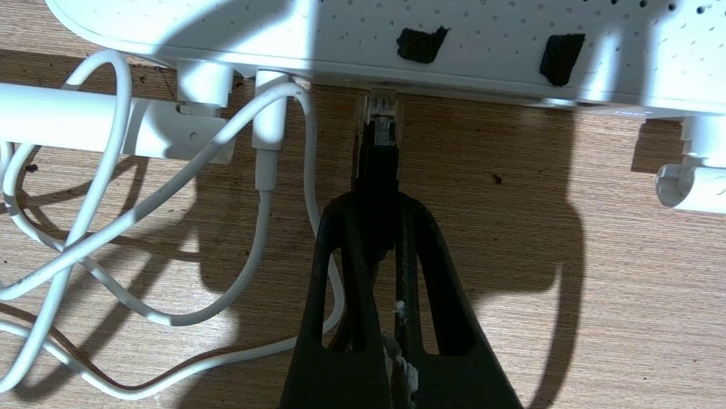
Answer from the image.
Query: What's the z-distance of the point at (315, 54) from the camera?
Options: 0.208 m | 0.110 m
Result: 0.110 m
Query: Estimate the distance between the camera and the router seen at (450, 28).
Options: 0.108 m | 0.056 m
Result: 0.108 m
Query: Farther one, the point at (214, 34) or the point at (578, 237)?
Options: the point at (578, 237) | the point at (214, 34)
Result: the point at (578, 237)
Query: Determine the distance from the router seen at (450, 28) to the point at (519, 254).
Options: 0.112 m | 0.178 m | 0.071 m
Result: 0.071 m
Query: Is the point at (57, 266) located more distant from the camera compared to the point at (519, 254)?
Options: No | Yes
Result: No
